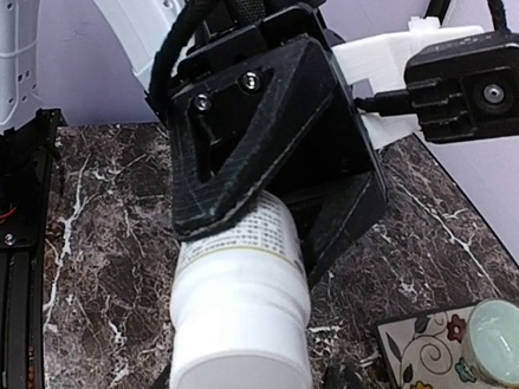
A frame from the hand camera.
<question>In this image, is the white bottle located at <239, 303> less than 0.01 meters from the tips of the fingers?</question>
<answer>no</answer>
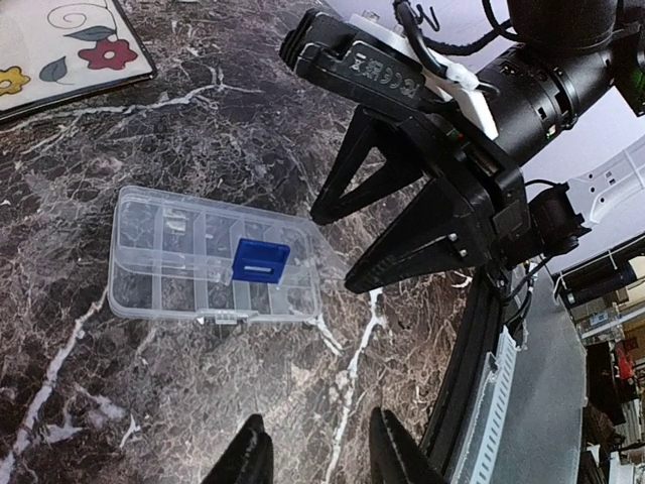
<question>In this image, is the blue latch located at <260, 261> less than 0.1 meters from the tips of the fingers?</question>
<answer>yes</answer>
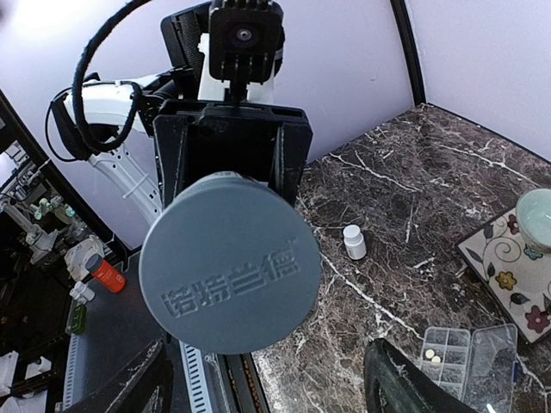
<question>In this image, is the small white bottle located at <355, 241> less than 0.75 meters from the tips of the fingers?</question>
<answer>yes</answer>
